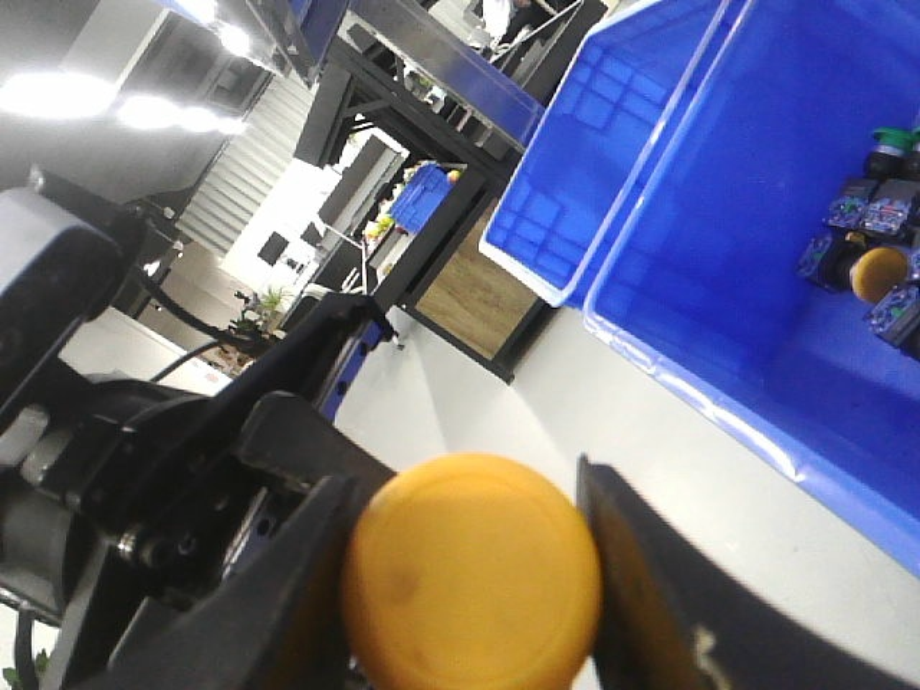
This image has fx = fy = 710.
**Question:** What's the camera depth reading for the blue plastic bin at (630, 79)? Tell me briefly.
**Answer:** It's about 36.7 inches away.

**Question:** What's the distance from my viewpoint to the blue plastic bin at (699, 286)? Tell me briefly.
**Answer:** Its depth is about 21.5 inches.

